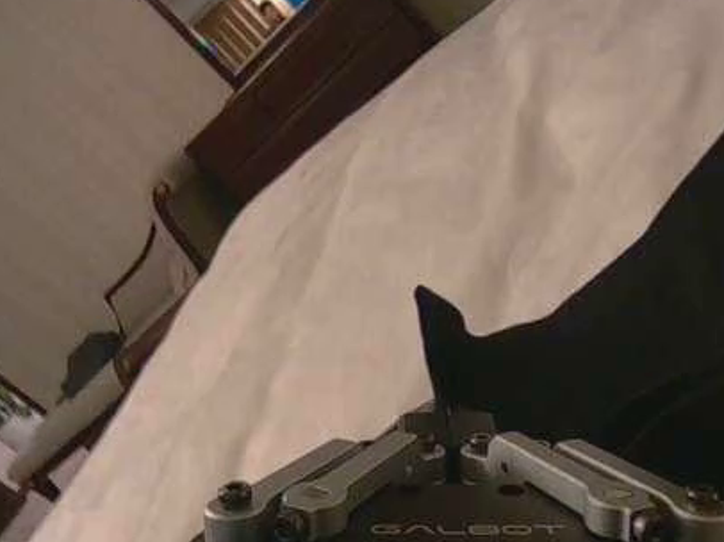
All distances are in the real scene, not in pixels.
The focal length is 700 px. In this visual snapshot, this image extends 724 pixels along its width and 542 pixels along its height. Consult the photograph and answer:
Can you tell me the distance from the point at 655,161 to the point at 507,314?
0.386 feet

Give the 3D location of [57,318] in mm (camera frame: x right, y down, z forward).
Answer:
(-1683, 263, 3997)

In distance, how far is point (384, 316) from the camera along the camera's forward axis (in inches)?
19.51

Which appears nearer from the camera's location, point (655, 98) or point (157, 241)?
point (655, 98)

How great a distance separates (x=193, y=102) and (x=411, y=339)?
322.8cm

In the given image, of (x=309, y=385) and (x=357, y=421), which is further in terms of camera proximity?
(x=309, y=385)

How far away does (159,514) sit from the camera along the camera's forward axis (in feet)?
1.700

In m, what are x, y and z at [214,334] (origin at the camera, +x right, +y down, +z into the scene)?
(-0.177, 0.077, 0.866)

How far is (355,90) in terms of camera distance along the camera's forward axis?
9.483 ft

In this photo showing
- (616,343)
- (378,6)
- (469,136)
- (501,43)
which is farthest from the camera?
(378,6)

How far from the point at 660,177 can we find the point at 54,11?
11.628ft

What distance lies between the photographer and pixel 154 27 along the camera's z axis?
330.6 cm

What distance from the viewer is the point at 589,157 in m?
0.433

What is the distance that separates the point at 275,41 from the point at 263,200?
1945mm

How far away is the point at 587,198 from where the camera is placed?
1.325 feet

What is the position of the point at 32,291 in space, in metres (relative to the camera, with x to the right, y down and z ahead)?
(-1.794, 0.112, 3.939)

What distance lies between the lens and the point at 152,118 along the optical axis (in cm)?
349.0

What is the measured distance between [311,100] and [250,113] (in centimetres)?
26.3

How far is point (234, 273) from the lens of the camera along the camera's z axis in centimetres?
105.8

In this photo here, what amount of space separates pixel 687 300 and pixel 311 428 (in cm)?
27.5

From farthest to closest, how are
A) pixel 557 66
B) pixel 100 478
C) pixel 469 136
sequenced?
1. pixel 100 478
2. pixel 469 136
3. pixel 557 66

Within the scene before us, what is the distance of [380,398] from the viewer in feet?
1.394

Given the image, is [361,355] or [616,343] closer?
[616,343]
